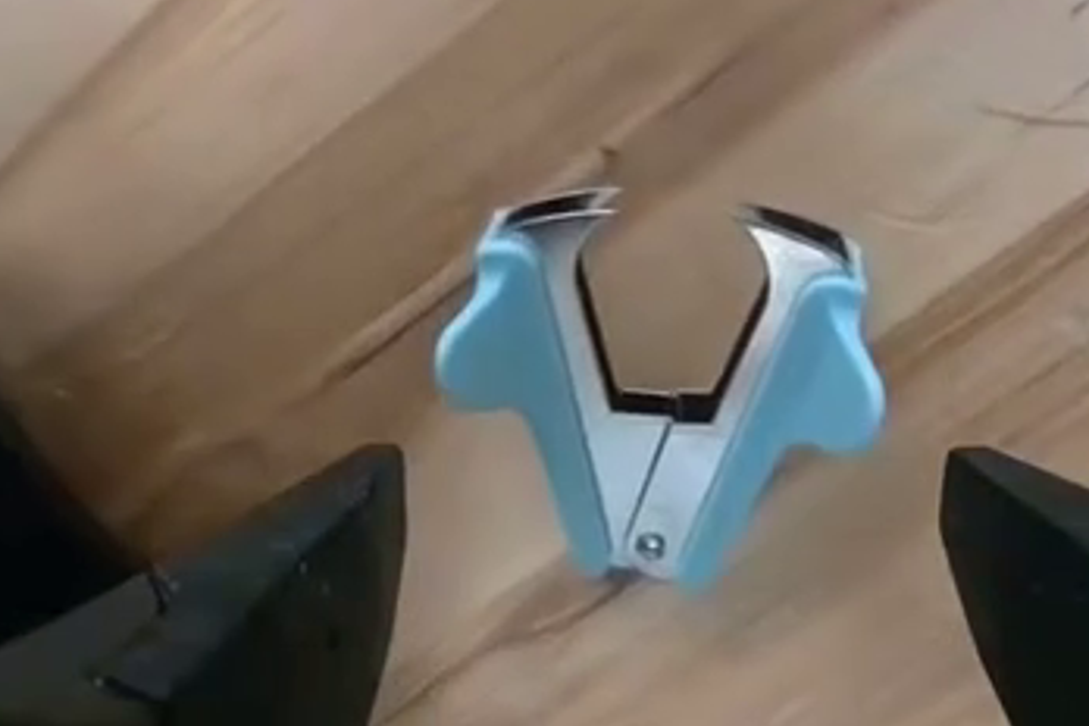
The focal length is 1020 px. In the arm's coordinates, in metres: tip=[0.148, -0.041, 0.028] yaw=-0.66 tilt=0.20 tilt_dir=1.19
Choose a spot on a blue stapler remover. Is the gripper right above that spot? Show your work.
Blue stapler remover: pixel (658, 455)
Spot straight below the gripper: (668, 446)
Offset right in the image: about -0.001 m
Offset up in the image: about -0.002 m
Image right, in the arm's axes = (cos(yaw), sin(yaw)) = (cos(-0.66), sin(-0.66)) = (0.790, -0.613)
Image up, in the arm's axes = (-sin(yaw), cos(yaw)) = (0.613, 0.790)
Move = offset right * image right + offset up * image up = -0.001 * (0.790, -0.613) + (-0.002) * (0.613, 0.790) = (-0.002, -0.001) m
New position = tip + move = (0.148, -0.041) + (-0.002, -0.001) = (0.146, -0.042) m
Distance to move = sqrt((-0.002)^2 + (-0.001)^2) = 0.002 m
Lined up (within 0.02 m)? 0.002 < 0.02, so yes
